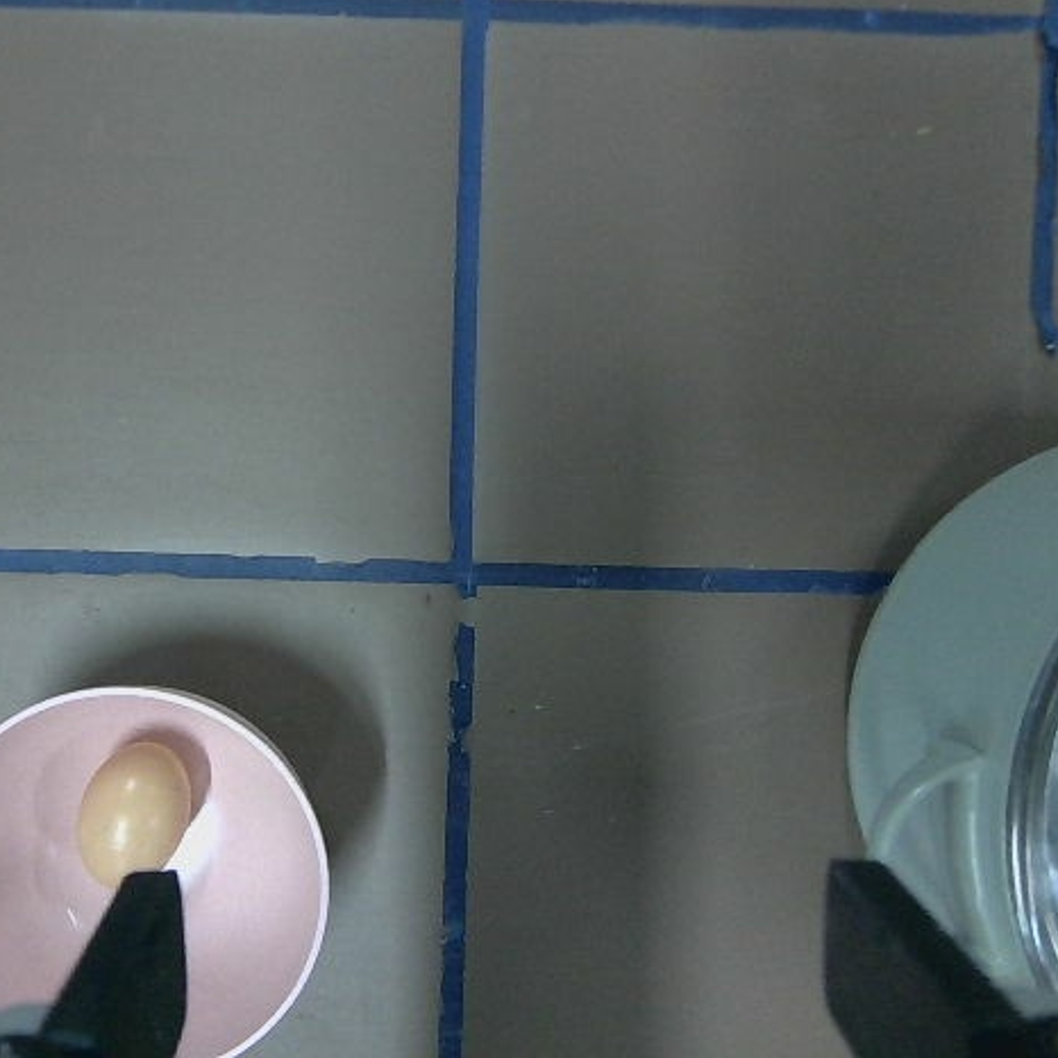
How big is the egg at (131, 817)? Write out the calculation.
Real size ≈ 5.8 cm
Edges: (100, 881), (167, 747)
Size in the image = √((167 - 100)² + (881 - 747)²) = 150 px
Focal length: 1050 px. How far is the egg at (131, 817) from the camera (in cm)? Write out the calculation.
Depth = focal length · real size / size in the image = 1050 · 5.8 / 150 = 40.6 cm
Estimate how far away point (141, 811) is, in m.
0.421
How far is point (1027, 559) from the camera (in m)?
0.354
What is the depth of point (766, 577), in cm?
45.0
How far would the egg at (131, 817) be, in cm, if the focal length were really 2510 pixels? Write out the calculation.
Depth = focal length · real size / size in the image = 2510 · 5.8 / 150 = 97.1 cm
